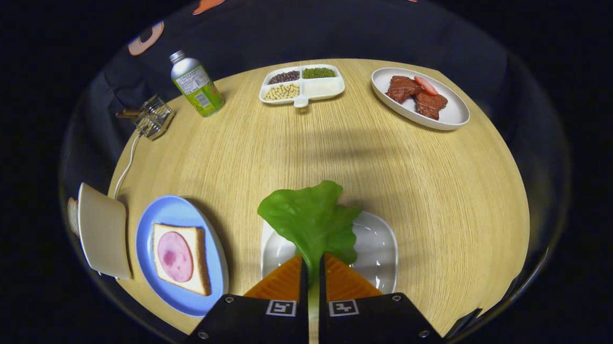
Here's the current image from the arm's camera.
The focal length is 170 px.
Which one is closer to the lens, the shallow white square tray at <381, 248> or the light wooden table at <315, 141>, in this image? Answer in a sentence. Of the light wooden table at <315, 141> and the shallow white square tray at <381, 248>, the one nearer the lens is the shallow white square tray.
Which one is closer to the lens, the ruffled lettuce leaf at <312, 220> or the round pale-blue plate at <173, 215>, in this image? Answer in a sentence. Of the round pale-blue plate at <173, 215> and the ruffled lettuce leaf at <312, 220>, the one nearer the lens is the ruffled lettuce leaf.
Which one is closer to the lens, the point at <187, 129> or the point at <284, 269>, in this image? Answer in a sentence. Of the point at <284, 269> and the point at <187, 129>, the one nearer the lens is the point at <284, 269>.
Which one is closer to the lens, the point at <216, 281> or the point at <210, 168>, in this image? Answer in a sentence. Of the point at <210, 168> and the point at <216, 281>, the one nearer the lens is the point at <216, 281>.
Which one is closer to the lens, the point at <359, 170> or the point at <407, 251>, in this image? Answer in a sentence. Of the point at <407, 251> and the point at <359, 170>, the one nearer the lens is the point at <407, 251>.
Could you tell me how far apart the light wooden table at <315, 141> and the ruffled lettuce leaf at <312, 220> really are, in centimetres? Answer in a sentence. The distance of the light wooden table at <315, 141> from the ruffled lettuce leaf at <312, 220> is about 14.5 centimeters.
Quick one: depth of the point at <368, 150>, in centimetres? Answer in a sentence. The point at <368, 150> sits 22.5 centimeters from the camera.
